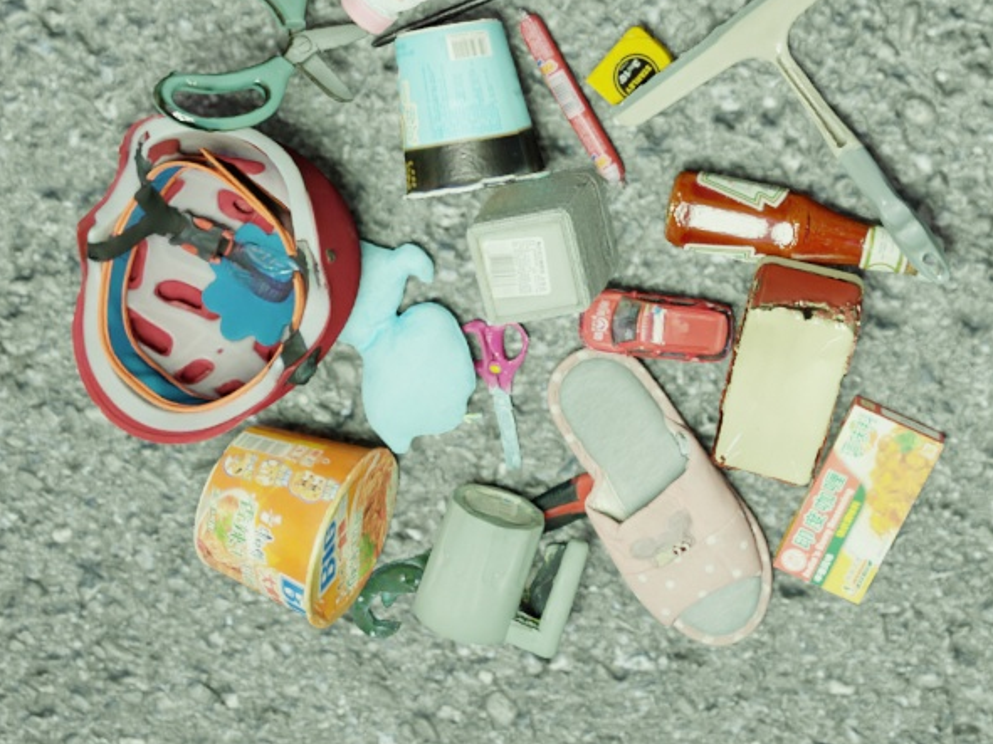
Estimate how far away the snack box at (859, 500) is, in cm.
122.6
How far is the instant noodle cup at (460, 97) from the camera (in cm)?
113.4
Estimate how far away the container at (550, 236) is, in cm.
114.8
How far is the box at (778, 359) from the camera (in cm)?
114.8
